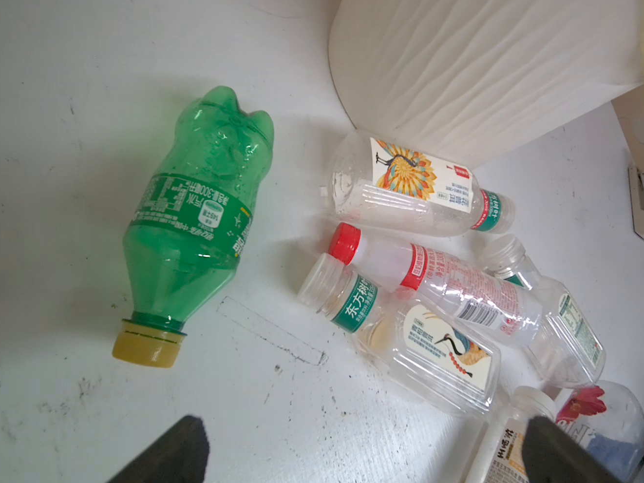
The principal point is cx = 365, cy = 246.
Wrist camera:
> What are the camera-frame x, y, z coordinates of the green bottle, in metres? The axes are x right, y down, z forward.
(-0.095, -0.010, 0.174)
